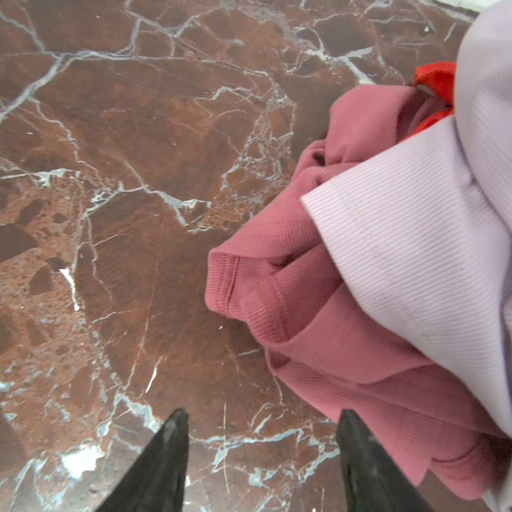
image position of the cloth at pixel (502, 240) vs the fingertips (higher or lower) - Higher
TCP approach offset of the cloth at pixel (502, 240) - 3.2 centimetres
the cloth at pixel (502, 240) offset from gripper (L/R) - Right 8.8 centimetres
